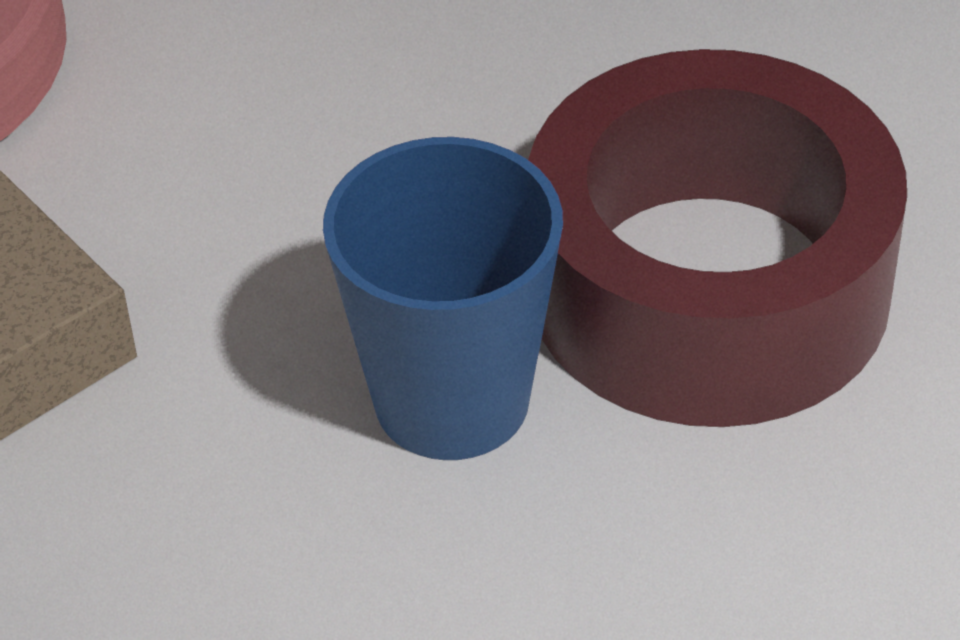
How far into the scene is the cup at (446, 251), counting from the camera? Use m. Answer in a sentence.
I'd estimate 0.705 meters.
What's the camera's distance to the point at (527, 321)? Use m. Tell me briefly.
About 0.661 meters from the camera.
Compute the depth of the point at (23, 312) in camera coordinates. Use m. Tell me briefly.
About 0.702 meters.
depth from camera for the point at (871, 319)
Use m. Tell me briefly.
Roughly 0.706 meters.
